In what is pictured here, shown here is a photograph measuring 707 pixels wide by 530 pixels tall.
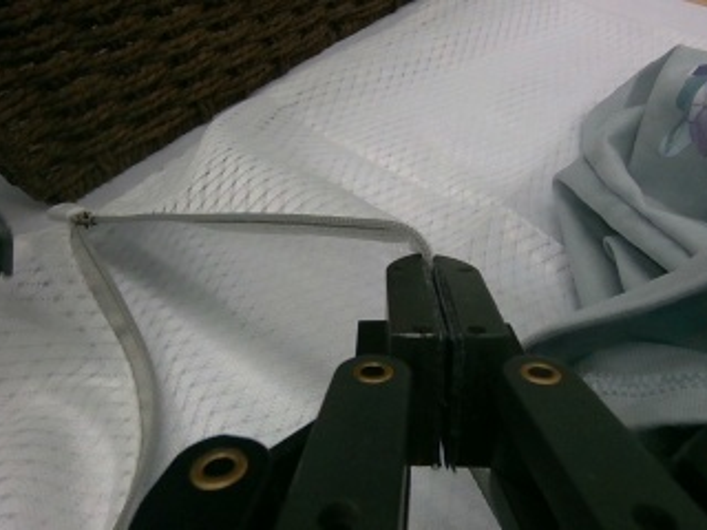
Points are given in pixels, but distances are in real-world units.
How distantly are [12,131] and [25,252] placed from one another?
0.047 metres

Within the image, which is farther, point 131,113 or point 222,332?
point 131,113

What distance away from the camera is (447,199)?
20.6cm

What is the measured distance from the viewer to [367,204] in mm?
206

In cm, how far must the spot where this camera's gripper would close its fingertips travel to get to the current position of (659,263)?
8.7

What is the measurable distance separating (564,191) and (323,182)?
101 mm

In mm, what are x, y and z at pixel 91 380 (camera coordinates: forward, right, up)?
(167, -87, -39)

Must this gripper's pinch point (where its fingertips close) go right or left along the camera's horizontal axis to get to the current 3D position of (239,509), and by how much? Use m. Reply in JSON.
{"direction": "left", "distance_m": 0.029}

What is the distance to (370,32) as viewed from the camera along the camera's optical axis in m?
0.297

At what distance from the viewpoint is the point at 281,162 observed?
22.2cm

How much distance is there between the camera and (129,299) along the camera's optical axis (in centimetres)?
18.6

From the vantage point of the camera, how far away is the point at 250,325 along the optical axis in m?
0.175

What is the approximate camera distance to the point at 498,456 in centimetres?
7.4

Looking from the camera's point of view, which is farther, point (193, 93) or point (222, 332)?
point (193, 93)

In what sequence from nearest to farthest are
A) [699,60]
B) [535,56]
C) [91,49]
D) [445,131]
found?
[699,60], [91,49], [445,131], [535,56]

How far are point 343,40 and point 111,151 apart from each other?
0.150 metres

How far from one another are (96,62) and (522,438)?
8.55 inches

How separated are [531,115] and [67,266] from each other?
0.722 ft

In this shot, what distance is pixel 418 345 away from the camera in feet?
0.256

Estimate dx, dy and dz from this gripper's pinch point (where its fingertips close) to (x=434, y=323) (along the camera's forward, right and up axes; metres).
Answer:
(-0.030, -0.003, -0.004)

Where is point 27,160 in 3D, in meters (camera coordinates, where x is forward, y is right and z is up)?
(0.203, -0.131, 0.043)

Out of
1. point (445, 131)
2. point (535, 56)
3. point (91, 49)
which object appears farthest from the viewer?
point (535, 56)

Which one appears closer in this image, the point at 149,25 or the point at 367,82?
the point at 149,25

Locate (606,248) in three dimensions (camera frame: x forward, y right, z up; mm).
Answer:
(164, 90, 6)

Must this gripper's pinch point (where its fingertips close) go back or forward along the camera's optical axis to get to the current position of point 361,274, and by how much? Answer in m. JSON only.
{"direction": "forward", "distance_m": 0.072}

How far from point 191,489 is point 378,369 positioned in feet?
0.098

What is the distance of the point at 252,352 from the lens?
17.0 centimetres
